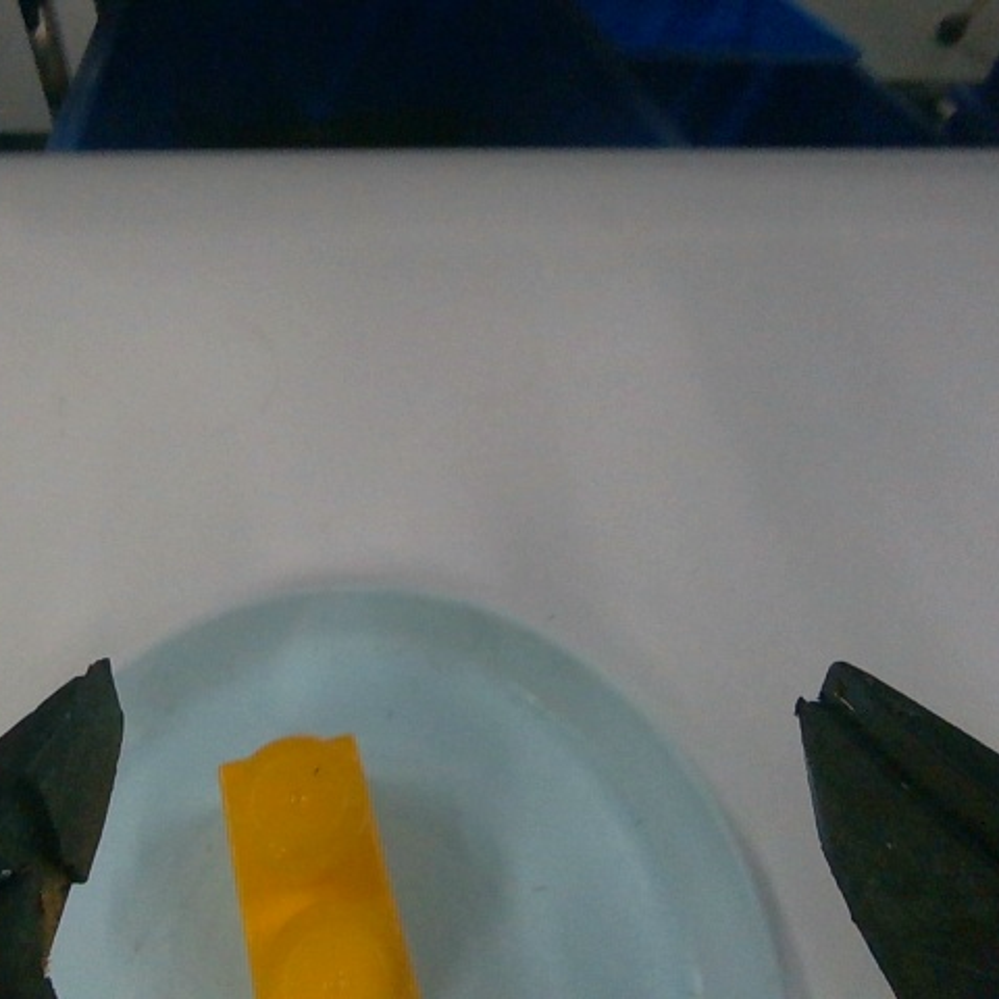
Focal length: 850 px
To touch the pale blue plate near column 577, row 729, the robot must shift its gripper 4.2 centimeters to the right, 9.0 centimeters down and 8.9 centimeters forward.
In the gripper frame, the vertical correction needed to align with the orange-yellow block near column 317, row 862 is 6.2 centimeters down.
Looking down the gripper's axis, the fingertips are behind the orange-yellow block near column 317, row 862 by 2.7 centimeters.
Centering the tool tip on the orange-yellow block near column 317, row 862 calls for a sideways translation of 2.2 centimeters to the left.
